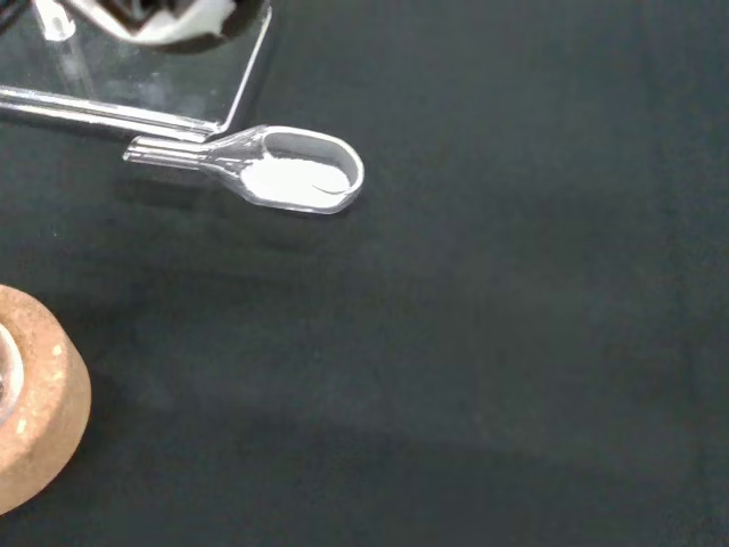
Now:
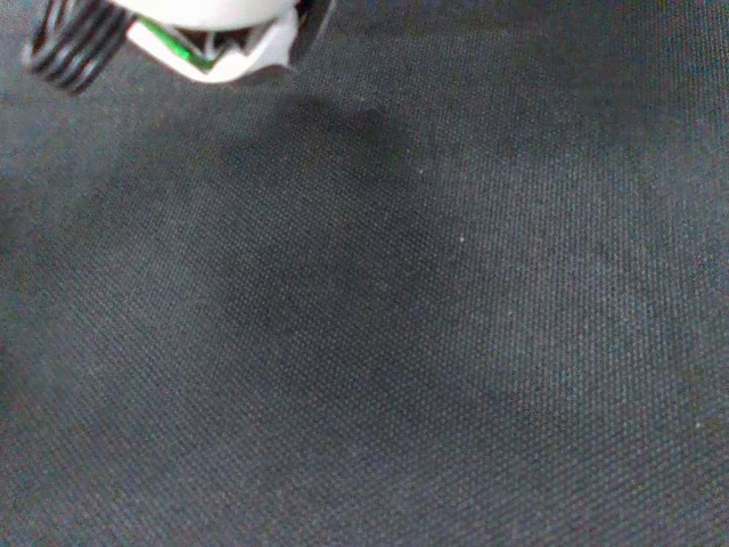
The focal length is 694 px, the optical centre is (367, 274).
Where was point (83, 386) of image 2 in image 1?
[162, 404]
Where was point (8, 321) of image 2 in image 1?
[123, 373]
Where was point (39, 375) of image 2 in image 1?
[141, 398]
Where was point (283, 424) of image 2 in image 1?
[246, 422]
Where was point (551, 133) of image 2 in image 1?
[358, 309]
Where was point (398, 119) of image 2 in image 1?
[296, 293]
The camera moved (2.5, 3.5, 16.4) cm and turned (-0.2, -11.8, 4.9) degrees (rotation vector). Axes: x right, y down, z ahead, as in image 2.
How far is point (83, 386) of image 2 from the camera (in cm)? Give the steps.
Same point in image 1: (162, 404)
Lens distortion: small
Corrected for the turn = (162, 404) rotated by (0.2, 11.8, -4.9) degrees = (322, 407)
Disparity in x = 322 − 83 = 239 px
Pixels from centre = 322 − 367 = -45 px
Depth = (focal length × move right − pixels from centre × move ahead) / disparity = (694 × 2.5 − (-45) × 16.4) / 239 = (1735 − (-738)) / 239 = 2473 / 239 = 10.3 cm
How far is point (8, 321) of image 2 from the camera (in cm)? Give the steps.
Same point in image 1: (123, 373)
Lens distortion: small
Corrected for the turn = (123, 373) rotated by (0.2, 11.8, -4.9) degrees = (283, 379)
Disparity in x = 283 − 8 = 275 px
Pixels from centre = 283 − 367 = -84 px
Depth = (focal length × move right − pixels from centre × move ahead) / disparity = (694 × 2.5 − (-84) × 16.4) / 275 = (1735 − (-1377.6)) / 275 = 3112.6 / 275 = 11.3 cm
